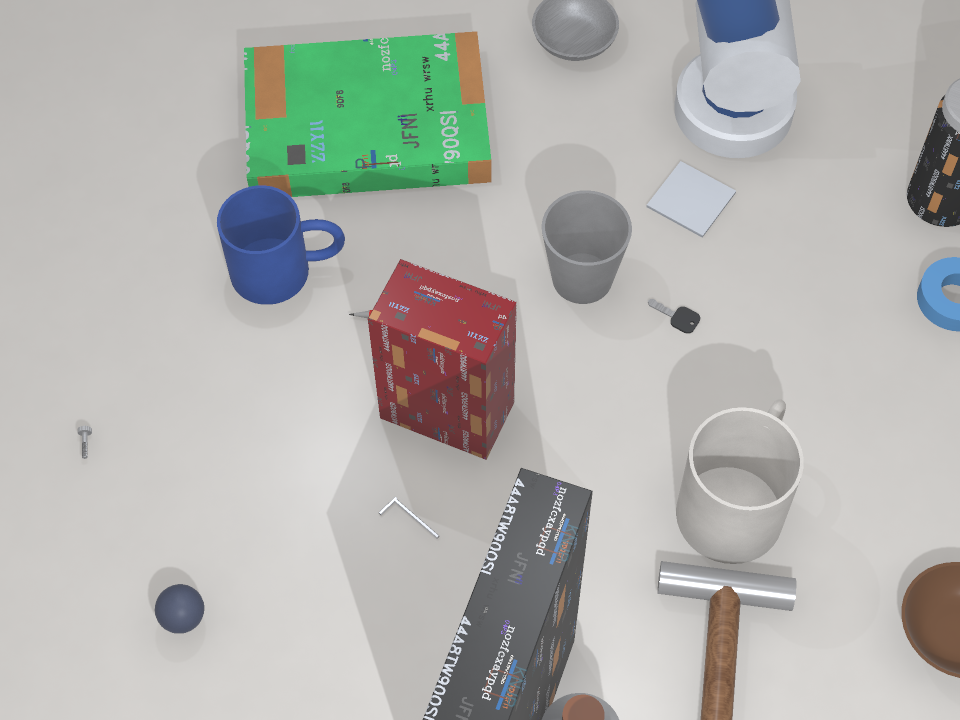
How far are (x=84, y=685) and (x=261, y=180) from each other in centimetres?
49.0

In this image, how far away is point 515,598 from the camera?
42.63 inches

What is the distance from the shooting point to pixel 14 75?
166.5 centimetres

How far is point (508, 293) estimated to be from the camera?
5.043 ft

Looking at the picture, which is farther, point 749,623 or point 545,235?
point 545,235

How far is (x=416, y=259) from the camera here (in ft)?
5.104

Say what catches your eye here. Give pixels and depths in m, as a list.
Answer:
- hex key (410, 514): 1.426 m
- ball (179, 608): 1.348 m

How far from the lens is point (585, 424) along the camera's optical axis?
4.825 ft

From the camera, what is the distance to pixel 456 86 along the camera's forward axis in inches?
63.40

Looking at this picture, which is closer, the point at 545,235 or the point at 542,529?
the point at 542,529

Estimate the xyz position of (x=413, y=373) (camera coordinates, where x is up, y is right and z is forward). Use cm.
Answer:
(-1.1, -5.4, 137.3)

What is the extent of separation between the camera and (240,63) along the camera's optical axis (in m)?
1.671

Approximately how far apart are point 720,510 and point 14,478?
60.2cm

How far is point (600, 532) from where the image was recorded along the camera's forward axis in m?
1.420

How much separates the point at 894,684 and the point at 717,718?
0.154m

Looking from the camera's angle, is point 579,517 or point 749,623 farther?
point 749,623

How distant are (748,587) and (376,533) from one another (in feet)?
1.024

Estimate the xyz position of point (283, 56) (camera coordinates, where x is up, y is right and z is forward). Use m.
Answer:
(0.293, -0.190, 1.630)
